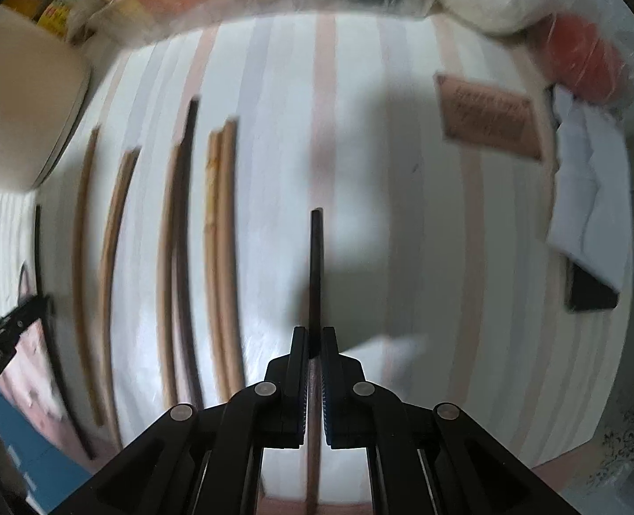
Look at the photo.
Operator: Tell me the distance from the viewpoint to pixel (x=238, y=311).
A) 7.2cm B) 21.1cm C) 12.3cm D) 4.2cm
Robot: C
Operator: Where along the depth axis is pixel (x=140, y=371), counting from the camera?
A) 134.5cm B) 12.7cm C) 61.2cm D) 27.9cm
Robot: B
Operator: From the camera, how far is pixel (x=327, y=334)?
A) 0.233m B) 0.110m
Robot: B
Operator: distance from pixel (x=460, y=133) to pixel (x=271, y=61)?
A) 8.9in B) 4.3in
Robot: B
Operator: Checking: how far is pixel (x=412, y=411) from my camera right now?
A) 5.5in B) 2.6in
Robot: B
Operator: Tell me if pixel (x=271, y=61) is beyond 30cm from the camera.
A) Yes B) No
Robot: B
